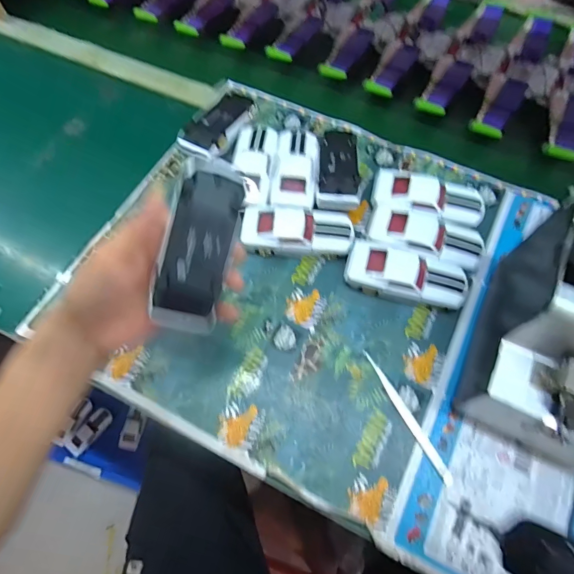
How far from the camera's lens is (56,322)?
0.28 m

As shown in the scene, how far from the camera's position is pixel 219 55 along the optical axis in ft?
2.16

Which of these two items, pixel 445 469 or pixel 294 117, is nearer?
pixel 445 469

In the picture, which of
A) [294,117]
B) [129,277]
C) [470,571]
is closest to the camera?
[129,277]

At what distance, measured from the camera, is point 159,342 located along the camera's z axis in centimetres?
41.0

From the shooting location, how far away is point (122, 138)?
22.41 inches

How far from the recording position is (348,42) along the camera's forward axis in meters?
0.60

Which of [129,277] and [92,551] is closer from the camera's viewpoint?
[129,277]

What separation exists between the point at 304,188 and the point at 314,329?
172 mm

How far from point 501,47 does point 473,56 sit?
4.6cm

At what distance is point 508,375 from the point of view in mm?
321

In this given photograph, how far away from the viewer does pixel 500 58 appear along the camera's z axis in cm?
58.9

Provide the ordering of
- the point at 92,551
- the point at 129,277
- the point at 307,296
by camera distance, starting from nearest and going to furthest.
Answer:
the point at 129,277 → the point at 307,296 → the point at 92,551

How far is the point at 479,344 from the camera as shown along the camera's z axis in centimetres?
41.2

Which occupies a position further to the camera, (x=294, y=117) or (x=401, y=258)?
(x=294, y=117)

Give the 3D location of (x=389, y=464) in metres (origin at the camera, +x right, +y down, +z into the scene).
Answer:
(0.098, 0.170, 0.363)

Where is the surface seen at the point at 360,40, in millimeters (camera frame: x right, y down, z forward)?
(113, -380, 599)

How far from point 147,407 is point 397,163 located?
0.43 m

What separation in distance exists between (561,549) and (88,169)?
0.65 meters

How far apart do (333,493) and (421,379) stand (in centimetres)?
14.4

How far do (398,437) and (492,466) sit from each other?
0.09 m

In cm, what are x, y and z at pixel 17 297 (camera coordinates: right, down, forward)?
(-31.6, 1.3, 44.1)

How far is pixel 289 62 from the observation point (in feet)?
1.94
